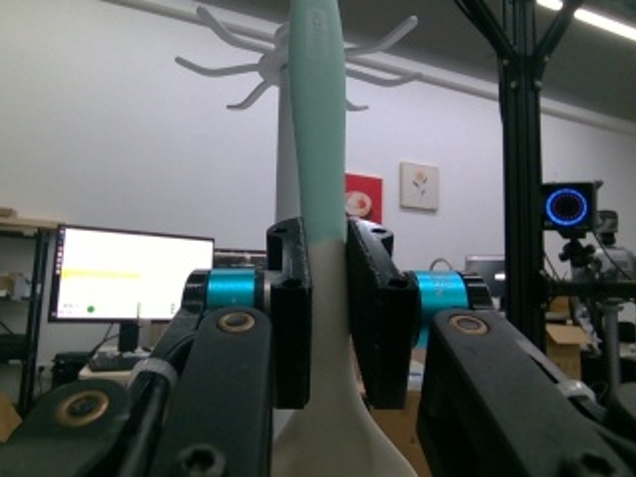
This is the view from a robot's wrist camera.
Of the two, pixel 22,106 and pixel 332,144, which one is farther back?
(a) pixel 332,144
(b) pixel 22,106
b
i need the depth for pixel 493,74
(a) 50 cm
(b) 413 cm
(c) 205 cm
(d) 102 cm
b
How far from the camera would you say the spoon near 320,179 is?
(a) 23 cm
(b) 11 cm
b
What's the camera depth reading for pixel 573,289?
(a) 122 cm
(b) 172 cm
a
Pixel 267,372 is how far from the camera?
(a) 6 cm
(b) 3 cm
a
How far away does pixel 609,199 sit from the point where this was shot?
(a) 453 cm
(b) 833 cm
a
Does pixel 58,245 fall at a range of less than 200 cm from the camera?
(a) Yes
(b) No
a
